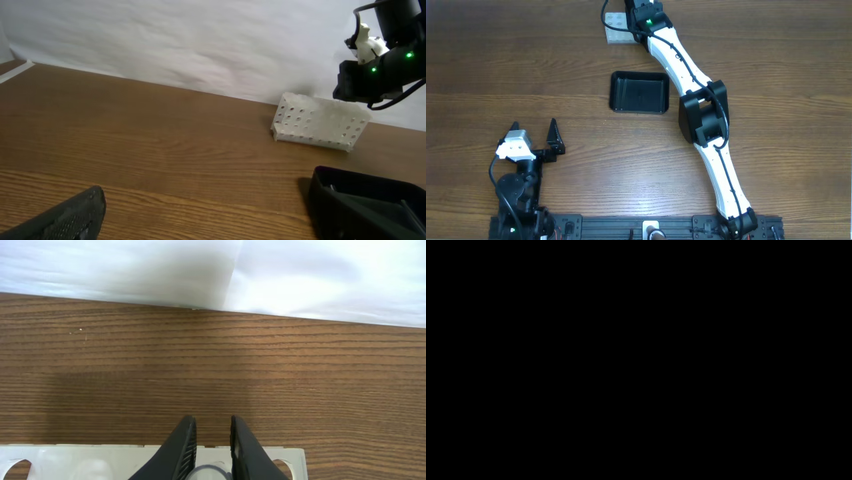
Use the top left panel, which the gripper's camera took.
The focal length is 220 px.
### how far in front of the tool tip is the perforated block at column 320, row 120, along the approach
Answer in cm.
~35.3 cm

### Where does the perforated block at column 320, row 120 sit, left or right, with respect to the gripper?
right

